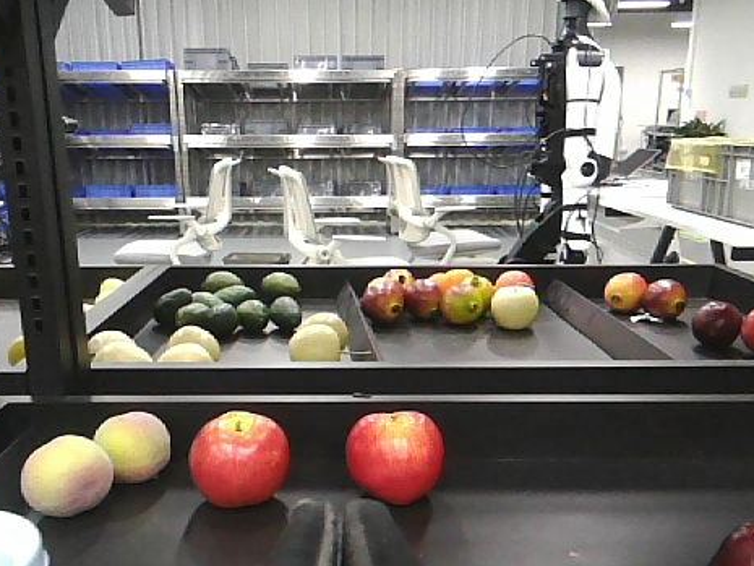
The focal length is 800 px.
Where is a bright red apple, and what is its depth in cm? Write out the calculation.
Pixel: (664, 297)
Edges: (648, 288), (683, 308)
Apparent size = √((683 - 648)² + (308 - 288)²) = 40 px
True size ≈ 7.0 cm
Depth = focal length × true size / apparent size = 800 × 7.0 / 40 = 140.0 cm
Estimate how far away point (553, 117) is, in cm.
240.7
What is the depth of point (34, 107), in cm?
84.1
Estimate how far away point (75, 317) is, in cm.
95.3
